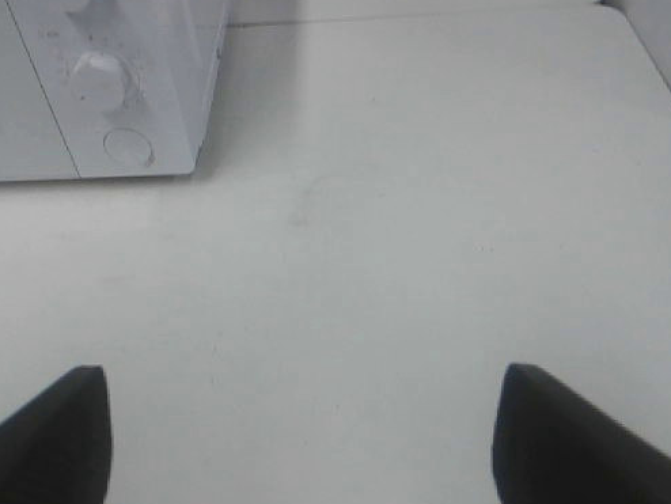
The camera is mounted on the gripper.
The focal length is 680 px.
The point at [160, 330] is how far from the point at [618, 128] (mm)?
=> approximately 398 mm
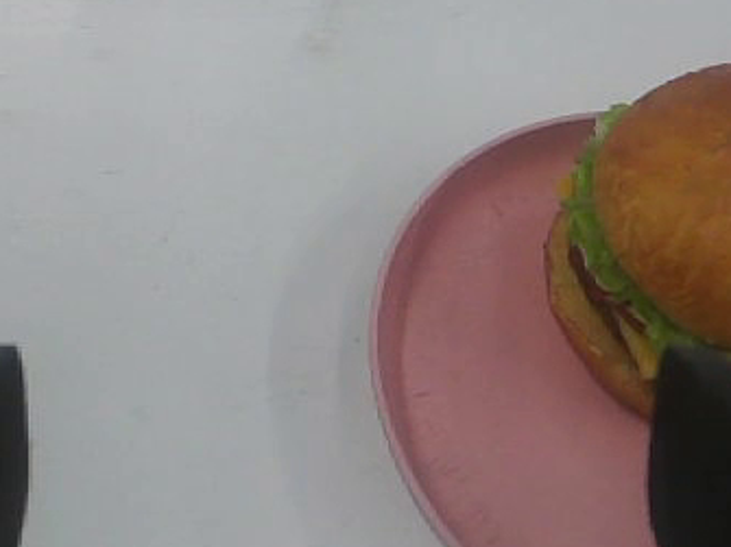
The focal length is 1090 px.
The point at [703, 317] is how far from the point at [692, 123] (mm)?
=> approximately 58 mm
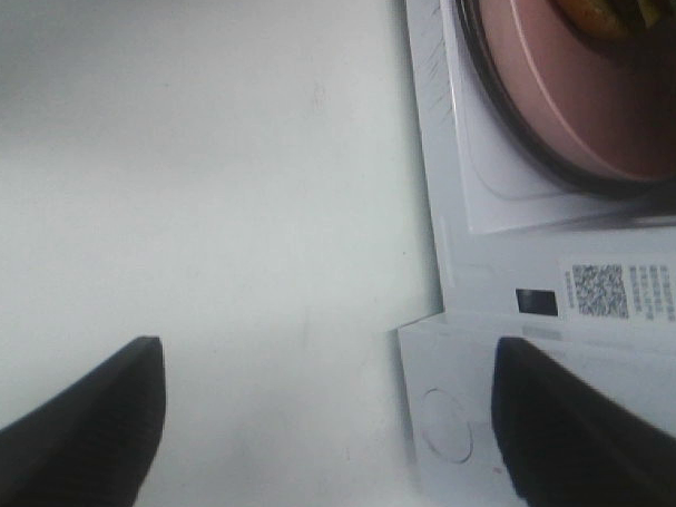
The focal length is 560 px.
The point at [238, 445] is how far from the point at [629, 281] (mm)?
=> approximately 187 mm
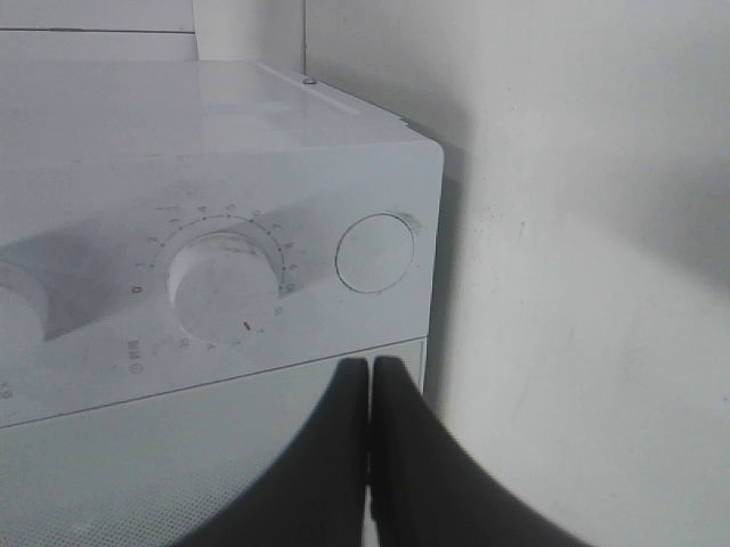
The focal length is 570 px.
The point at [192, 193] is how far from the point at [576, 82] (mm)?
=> approximately 130 mm
